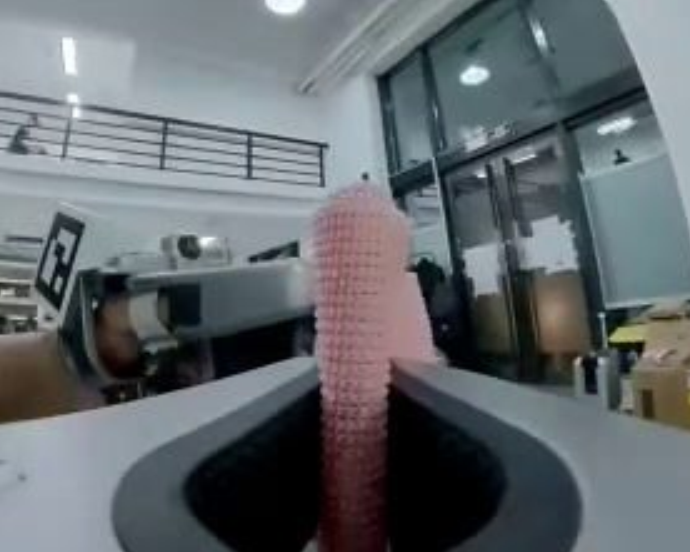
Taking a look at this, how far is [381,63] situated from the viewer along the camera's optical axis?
5329mm

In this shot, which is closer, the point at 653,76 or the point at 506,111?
the point at 653,76

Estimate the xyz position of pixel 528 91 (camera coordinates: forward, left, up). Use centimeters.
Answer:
(371.3, -217.1, 204.1)

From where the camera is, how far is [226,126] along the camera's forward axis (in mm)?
5429

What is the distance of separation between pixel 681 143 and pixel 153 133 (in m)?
6.140

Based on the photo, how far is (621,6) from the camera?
236.0 centimetres

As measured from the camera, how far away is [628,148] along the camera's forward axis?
2.942 metres

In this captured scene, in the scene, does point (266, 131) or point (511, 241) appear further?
point (266, 131)

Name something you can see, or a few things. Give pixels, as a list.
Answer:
- cloth [353, 345]

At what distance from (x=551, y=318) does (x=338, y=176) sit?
397.7 centimetres

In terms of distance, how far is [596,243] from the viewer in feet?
10.964

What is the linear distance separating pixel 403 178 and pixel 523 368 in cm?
304.2

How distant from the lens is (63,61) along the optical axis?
4.031 m

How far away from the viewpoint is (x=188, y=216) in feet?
16.493

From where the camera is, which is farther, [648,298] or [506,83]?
[506,83]

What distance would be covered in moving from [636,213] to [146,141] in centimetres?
597.2

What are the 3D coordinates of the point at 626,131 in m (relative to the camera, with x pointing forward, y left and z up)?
(2.926, -2.744, 1.233)

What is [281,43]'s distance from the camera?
5753mm
